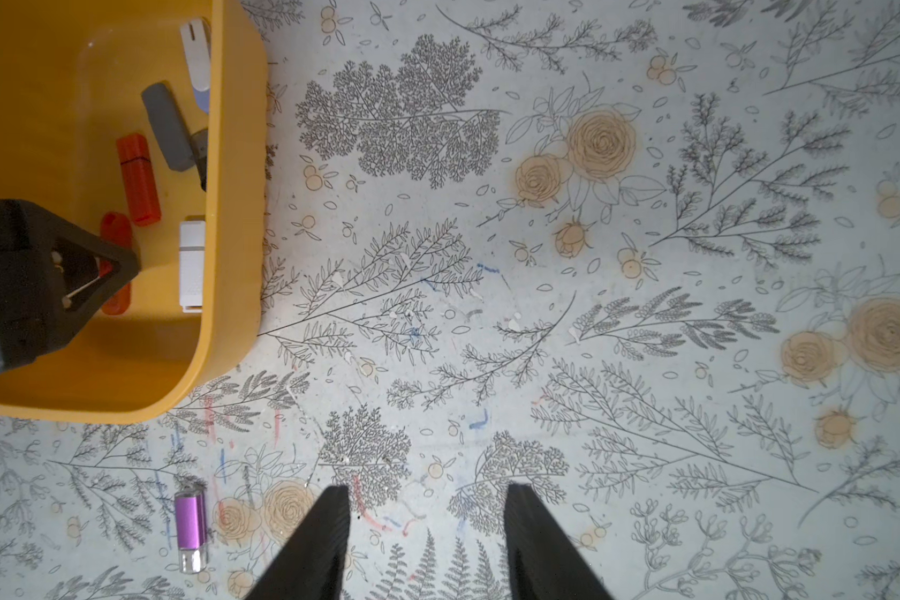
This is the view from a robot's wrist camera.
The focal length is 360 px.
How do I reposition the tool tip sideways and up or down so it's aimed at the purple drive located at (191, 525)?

Left by 15.4 cm and down by 13.9 cm

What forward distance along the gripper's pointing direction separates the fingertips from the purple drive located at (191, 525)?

Approximately 8.4 cm

